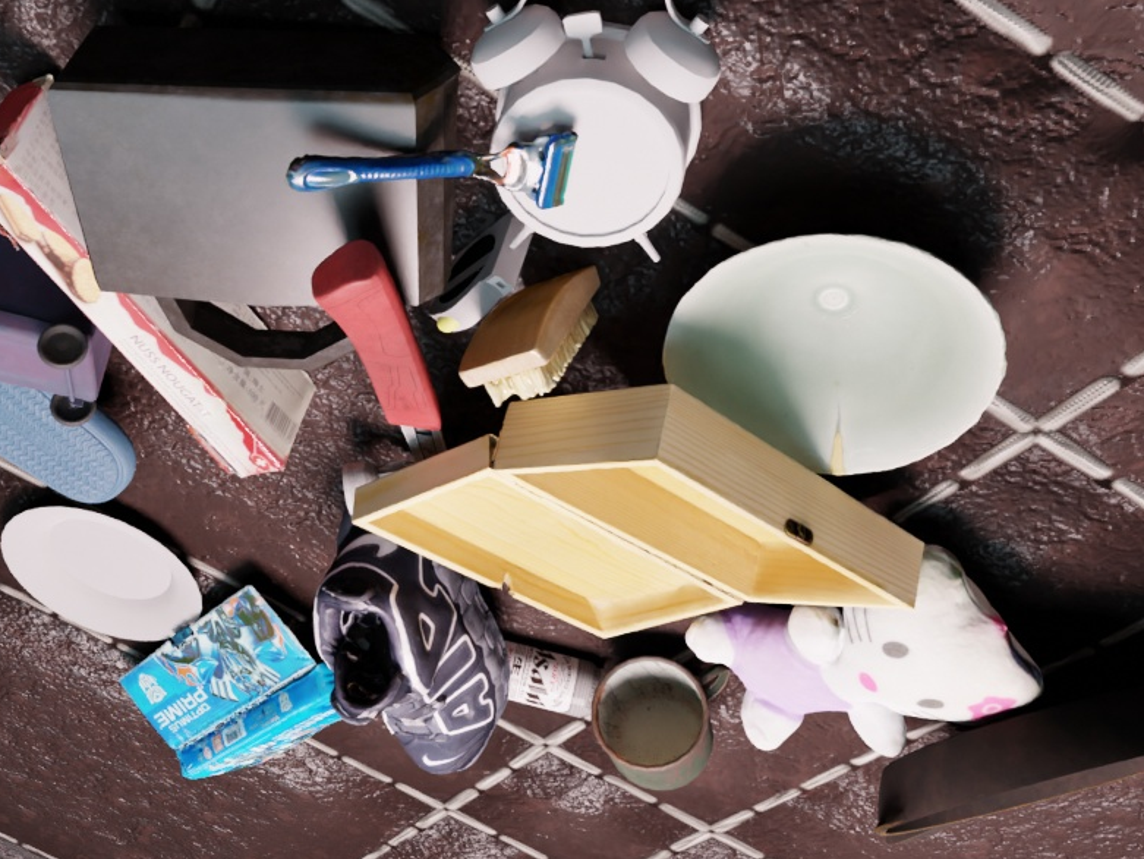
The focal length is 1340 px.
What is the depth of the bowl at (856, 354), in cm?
72.3
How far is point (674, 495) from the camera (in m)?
0.790
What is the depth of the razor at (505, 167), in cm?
64.6
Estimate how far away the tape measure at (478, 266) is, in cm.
75.9
